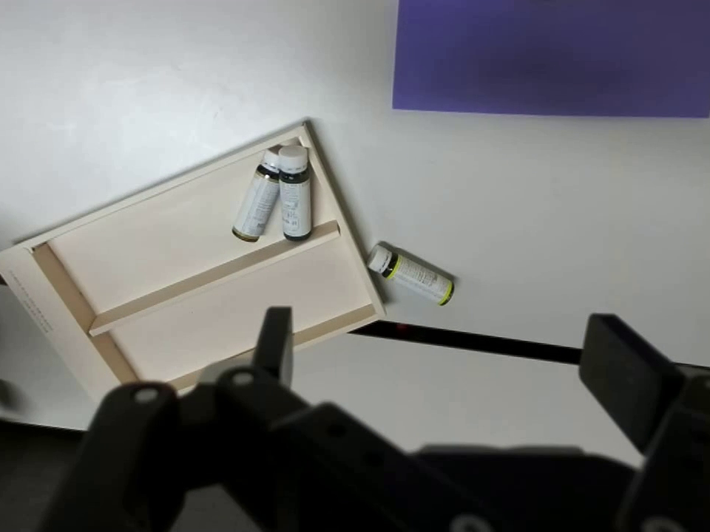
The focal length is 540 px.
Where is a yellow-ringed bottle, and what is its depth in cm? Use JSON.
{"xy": [414, 275], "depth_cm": 46.9}
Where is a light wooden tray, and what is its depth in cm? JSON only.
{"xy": [41, 314], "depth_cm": 46.9}
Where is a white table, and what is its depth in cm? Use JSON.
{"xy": [566, 222], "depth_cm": 47.7}
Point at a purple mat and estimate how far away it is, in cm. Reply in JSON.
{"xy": [551, 67], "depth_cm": 42.8}
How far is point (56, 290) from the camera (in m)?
0.464
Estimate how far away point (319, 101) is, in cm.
43.4
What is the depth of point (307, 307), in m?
0.497
